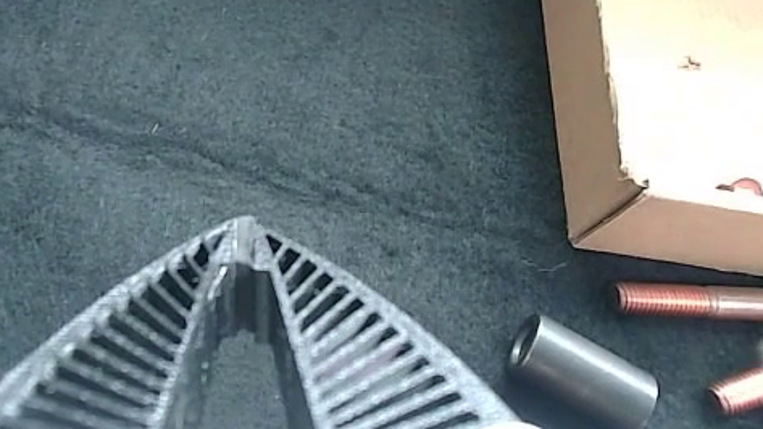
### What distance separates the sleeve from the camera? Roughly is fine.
around 17 centimetres

